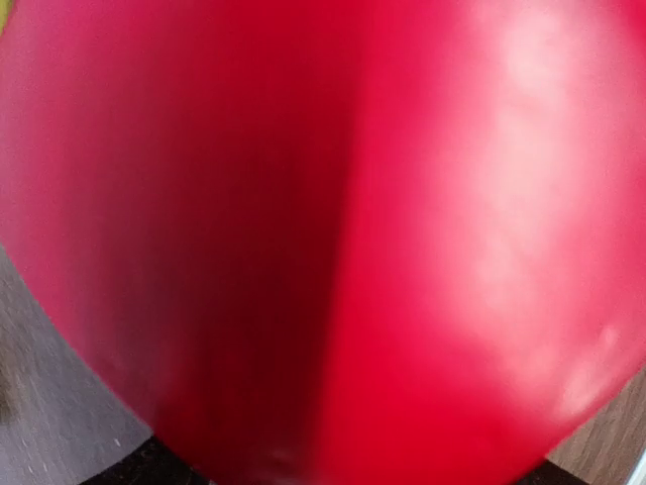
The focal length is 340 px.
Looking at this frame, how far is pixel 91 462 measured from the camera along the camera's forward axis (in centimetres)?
16.2

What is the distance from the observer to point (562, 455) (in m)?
0.11

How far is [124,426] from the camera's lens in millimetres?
147

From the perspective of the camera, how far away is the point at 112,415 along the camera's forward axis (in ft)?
0.48

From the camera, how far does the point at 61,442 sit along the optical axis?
167 mm

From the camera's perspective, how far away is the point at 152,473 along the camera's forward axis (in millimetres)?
59

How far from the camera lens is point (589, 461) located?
0.354 ft

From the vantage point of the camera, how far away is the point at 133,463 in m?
0.06

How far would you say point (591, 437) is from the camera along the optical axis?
10.7 cm
